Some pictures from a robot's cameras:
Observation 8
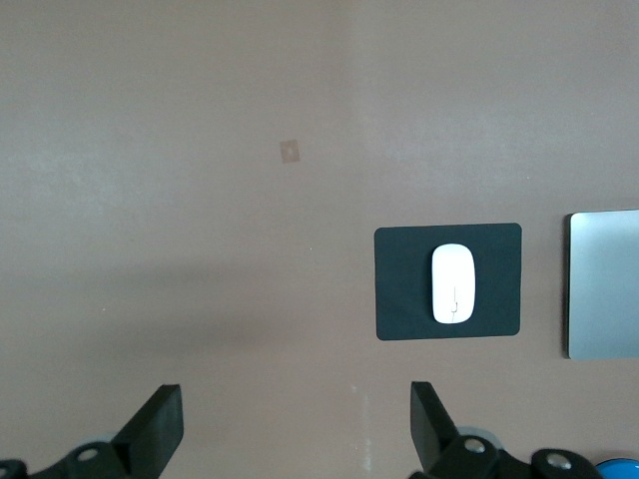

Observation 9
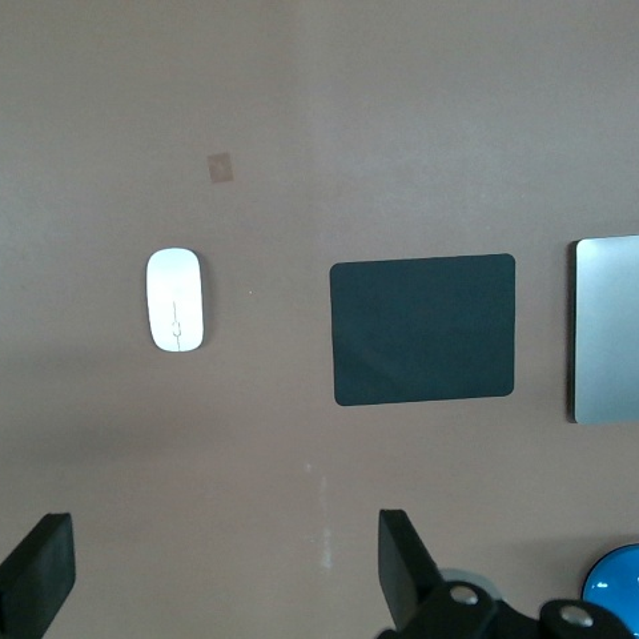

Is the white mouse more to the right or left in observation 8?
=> right
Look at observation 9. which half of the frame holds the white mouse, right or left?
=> left
